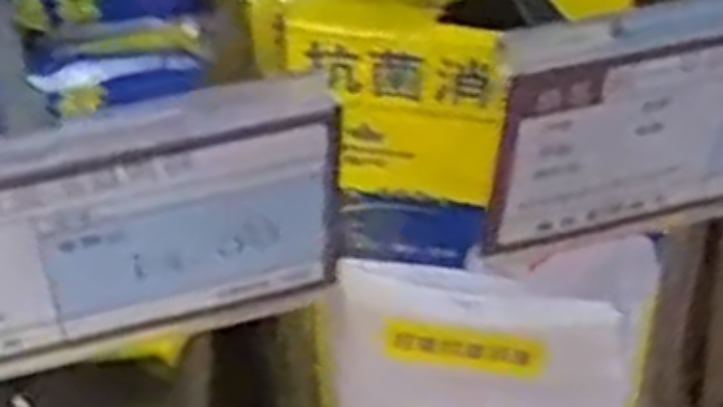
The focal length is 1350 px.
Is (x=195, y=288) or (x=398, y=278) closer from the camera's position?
(x=195, y=288)

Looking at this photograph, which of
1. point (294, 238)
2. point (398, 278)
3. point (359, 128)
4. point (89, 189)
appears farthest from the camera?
point (398, 278)

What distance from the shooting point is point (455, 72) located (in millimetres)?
314

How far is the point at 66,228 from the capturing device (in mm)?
179

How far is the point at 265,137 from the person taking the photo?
0.583ft

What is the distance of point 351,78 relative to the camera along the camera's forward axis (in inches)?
12.69

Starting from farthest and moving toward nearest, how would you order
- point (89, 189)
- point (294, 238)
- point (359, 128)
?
1. point (359, 128)
2. point (294, 238)
3. point (89, 189)

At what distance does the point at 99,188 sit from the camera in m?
0.175

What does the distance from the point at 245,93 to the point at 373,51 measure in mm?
141

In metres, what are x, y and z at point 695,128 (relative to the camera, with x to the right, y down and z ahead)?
(0.050, -0.011, 0.203)

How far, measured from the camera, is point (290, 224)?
193mm

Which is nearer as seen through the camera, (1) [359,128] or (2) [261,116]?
(2) [261,116]

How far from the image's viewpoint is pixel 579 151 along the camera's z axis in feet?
0.651

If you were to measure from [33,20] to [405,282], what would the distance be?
120 millimetres

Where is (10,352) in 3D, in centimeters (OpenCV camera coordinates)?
(-5.1, 2.2, 19.5)

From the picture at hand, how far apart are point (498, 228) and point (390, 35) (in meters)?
0.117

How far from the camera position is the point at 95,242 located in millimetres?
183

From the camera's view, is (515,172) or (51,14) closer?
(515,172)

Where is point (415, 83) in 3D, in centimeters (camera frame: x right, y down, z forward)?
(1.3, -2.8, 31.9)

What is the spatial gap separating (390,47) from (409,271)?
76mm

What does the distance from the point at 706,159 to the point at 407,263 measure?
0.537 feet

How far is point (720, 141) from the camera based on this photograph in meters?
0.207

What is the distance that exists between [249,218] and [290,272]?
0.014 meters
